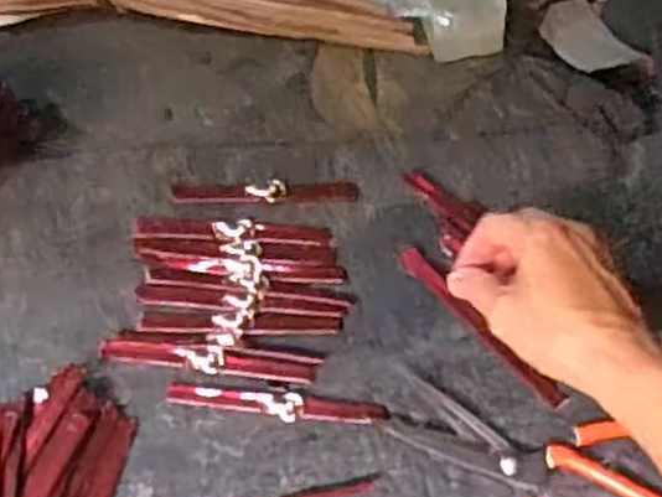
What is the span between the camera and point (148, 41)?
2.609ft

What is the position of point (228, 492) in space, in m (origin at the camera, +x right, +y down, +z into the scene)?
(-0.063, 0.151, 0.591)

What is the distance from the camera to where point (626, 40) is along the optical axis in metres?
0.795

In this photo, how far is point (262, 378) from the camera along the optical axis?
623mm

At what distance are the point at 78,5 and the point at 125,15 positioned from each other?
0.041m

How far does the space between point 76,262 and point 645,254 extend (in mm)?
395

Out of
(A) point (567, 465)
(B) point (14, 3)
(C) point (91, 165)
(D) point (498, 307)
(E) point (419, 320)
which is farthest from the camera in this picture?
(B) point (14, 3)

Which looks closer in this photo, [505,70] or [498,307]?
[498,307]

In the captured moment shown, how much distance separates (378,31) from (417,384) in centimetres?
32.5

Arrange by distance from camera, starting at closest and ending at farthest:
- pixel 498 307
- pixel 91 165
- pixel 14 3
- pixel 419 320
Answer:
pixel 498 307 → pixel 419 320 → pixel 91 165 → pixel 14 3

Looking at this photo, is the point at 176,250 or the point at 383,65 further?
the point at 383,65

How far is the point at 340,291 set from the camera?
0.647m

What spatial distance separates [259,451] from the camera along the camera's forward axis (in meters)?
0.602

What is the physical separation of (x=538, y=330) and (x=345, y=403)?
164 mm

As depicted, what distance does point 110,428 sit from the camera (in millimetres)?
604

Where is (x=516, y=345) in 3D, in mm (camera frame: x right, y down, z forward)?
(101, 52, 510)

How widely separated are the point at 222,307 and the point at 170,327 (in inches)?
1.47

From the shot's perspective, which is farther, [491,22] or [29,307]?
[491,22]

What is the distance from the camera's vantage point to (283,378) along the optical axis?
621 mm

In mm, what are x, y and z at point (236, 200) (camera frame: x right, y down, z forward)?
(-69, -35, 685)

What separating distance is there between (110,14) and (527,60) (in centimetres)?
35.8

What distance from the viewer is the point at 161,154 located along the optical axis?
71.1 centimetres

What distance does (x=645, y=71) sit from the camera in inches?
29.98
